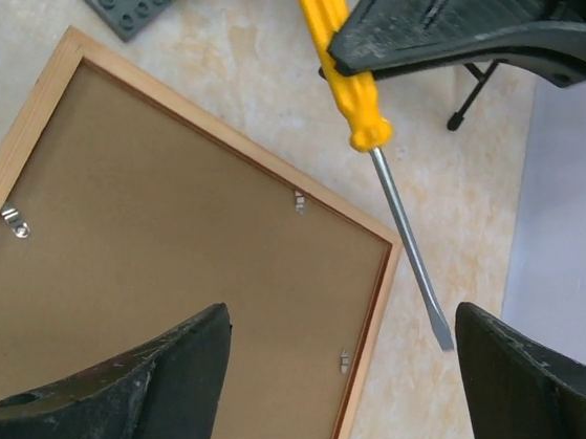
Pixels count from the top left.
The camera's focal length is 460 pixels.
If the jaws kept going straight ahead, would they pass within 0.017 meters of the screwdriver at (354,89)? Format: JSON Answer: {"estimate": false}
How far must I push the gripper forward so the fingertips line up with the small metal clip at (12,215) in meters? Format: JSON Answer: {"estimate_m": 0.114}
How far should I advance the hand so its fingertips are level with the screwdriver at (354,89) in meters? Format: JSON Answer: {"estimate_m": 0.077}
